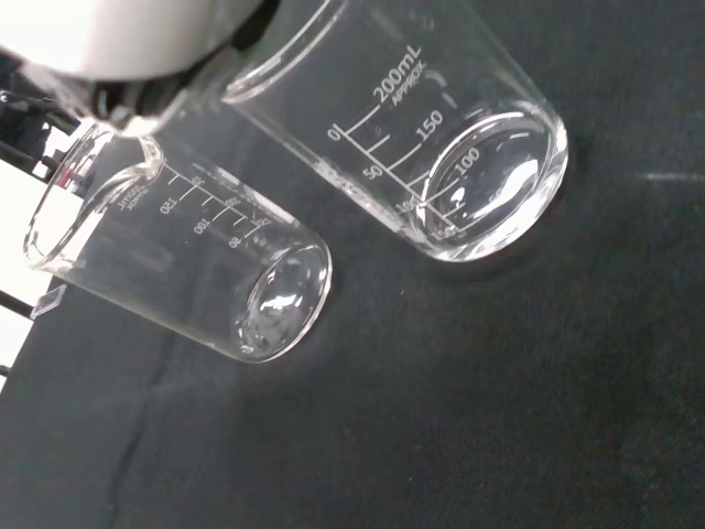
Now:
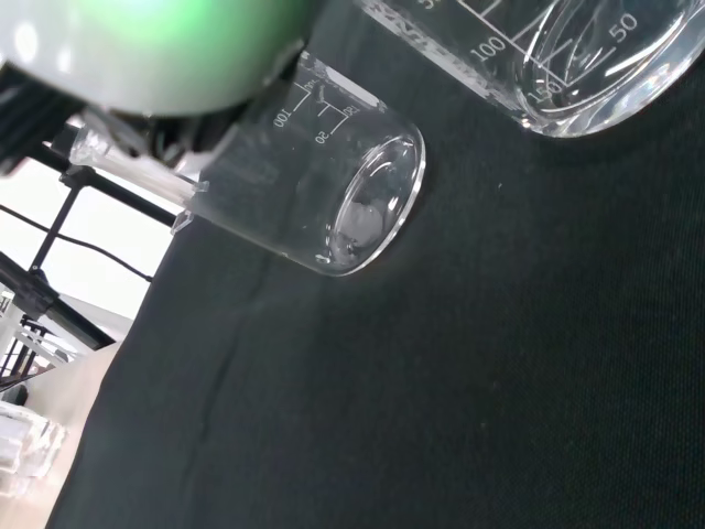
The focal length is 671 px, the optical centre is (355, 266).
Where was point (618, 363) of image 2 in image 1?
[509, 425]
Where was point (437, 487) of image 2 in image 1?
out of view
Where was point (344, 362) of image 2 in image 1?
[272, 437]
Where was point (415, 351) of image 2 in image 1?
[343, 424]
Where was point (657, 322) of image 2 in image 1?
[532, 396]
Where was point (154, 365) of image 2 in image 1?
[31, 454]
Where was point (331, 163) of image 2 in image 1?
[247, 265]
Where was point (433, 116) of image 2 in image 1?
[334, 229]
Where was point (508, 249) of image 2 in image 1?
[415, 342]
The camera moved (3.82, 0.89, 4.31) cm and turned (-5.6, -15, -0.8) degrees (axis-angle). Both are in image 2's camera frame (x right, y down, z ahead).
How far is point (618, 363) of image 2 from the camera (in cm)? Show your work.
Same point in image 1: (509, 425)
Lens distortion: small
Without the rotation = (509, 425) rotated by (5.6, 15, 0.8) degrees = (703, 373)
Shift in x = 703 - 618 = 85 px
Pixels from centre = 703 - 355 = 348 px
Depth = (focal length * move right - pixels from centre * move ahead) / shift = (671 * 3.82 - 348 * 4.31) / 85 = (2563.22 - 1499.88) / 85 = 1063.34 / 85 = 12.5 cm
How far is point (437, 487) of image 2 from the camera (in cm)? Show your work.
Same point in image 1: out of view, so can't triangulate
Estimated depth ~ 14.9 cm
